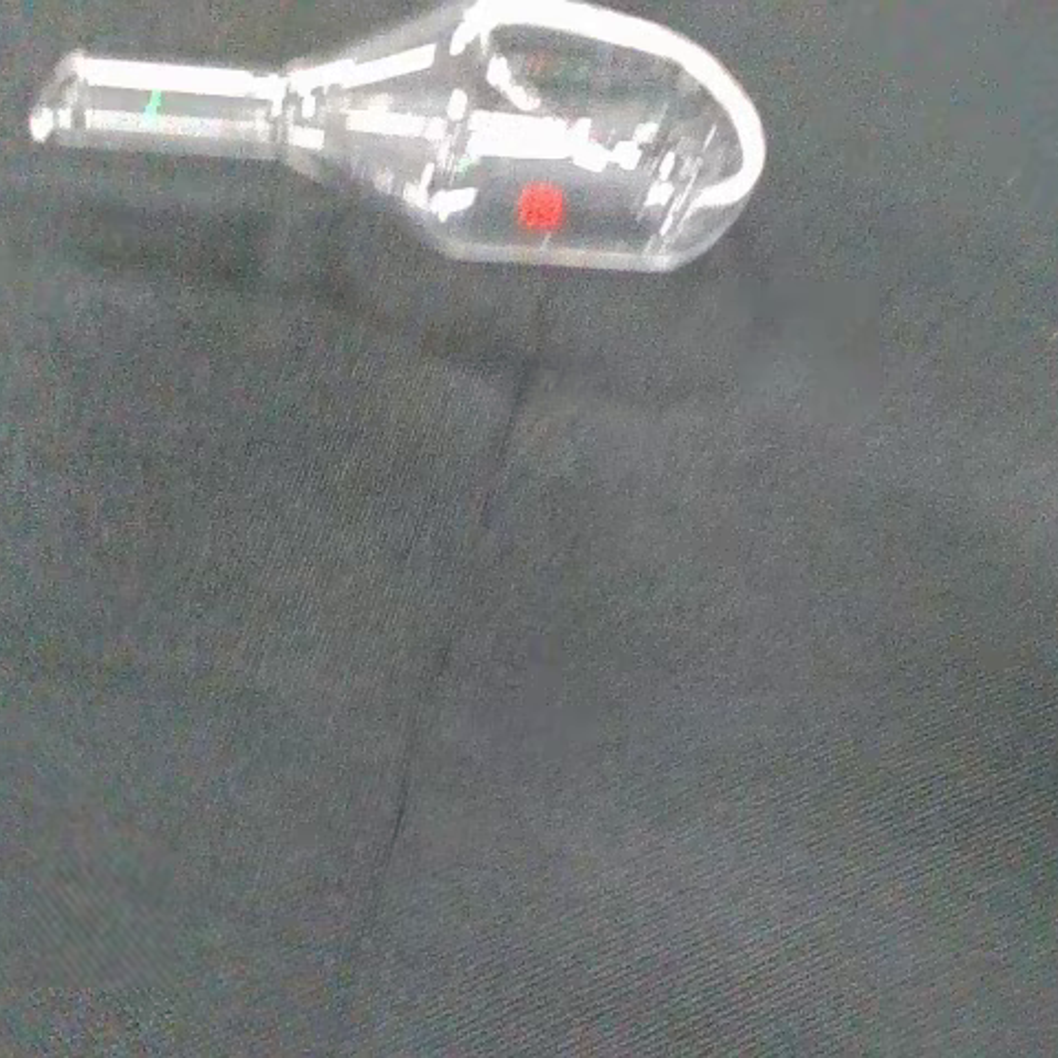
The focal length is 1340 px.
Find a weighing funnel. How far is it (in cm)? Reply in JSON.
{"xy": [472, 135], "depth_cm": 19.7}
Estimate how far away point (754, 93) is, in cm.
24.3
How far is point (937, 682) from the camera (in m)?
0.189
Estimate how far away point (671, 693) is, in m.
0.181
